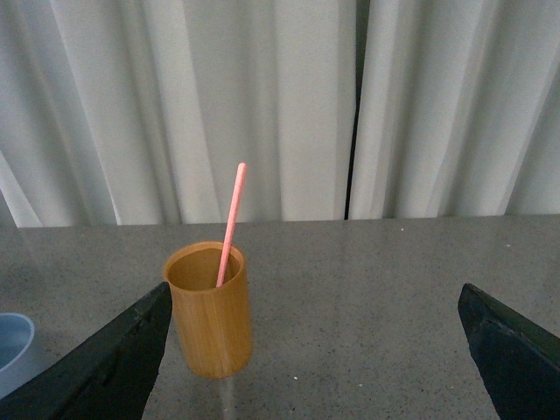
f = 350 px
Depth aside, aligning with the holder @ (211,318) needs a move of 7.3 cm to the left and 17.6 cm down.
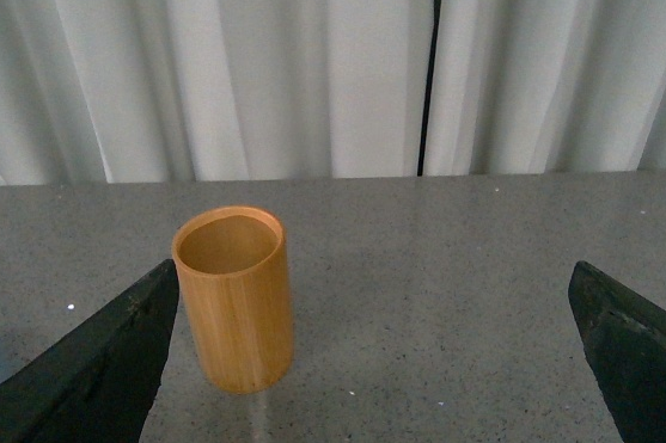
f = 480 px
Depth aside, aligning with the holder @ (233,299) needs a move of 7.0 cm to the left and 16.5 cm down.
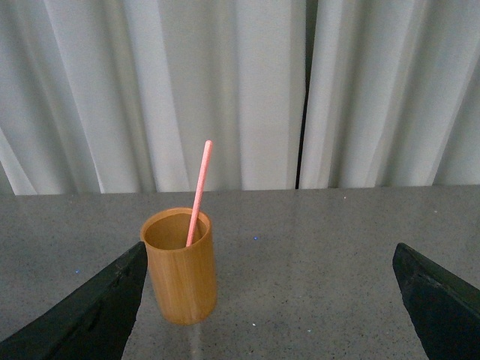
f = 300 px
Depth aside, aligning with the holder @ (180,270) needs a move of 7.3 cm to the left and 17.2 cm down.
